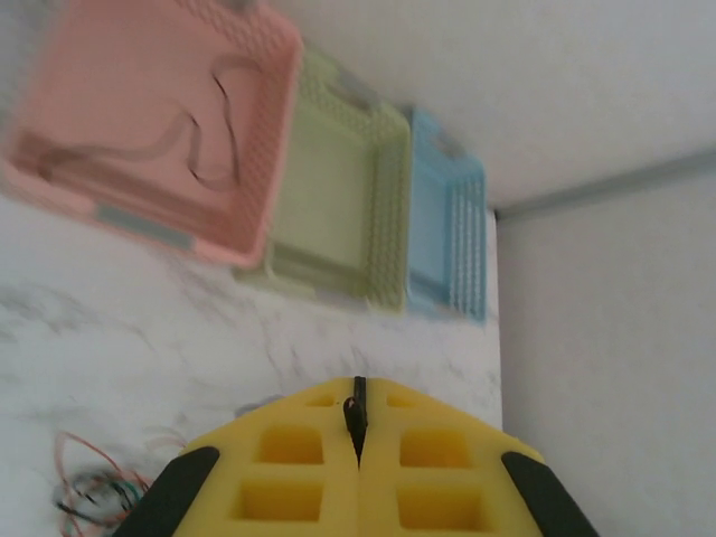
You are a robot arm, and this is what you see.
What's the range from the camera to the surface at (614, 397)? Reply in plain English. Answer: Estimated at 77.3 centimetres.
Estimate depth: the surface at (640, 208). Reply in plain English. Answer: Roughly 81.3 centimetres from the viewpoint.
Say which is nearer to the lens: the surface at (613, 188) or the surface at (231, 248). Reply in plain English. Answer: The surface at (231, 248) is the nearer one.
Please estimate how far the surface at (231, 248) lies from the surface at (493, 292). Reply in plain English. Answer: Somewhere around 61.5 centimetres.
Compare the surface at (162, 94) with the surface at (679, 115): which one is closer to the camera? Reply in plain English. Answer: The surface at (162, 94).
Tell me the distance from the viewpoint to the surface at (493, 292). Reply in plain English. Answer: The depth is 90.6 centimetres.
distance from the surface at (640, 208) to the surface at (162, 94)? Reply in plain English. Answer: roughly 82.4 centimetres
